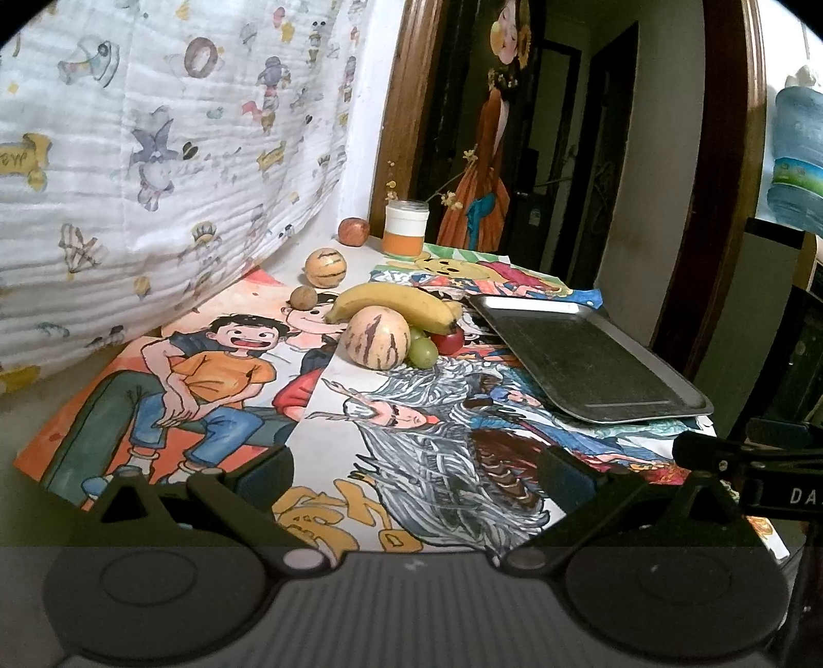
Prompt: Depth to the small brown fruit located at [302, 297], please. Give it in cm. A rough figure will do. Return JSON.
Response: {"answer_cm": 40}

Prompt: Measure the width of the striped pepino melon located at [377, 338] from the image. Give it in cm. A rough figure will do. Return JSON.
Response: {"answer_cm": 5}

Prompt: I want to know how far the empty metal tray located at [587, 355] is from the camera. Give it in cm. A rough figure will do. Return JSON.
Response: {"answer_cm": 42}

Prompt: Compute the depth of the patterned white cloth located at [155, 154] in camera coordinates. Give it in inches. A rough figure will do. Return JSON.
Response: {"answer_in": 8}

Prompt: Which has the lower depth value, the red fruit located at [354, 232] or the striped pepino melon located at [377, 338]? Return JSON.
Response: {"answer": "striped pepino melon"}

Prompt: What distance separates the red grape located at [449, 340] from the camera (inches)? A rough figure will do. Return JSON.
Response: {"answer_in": 14}

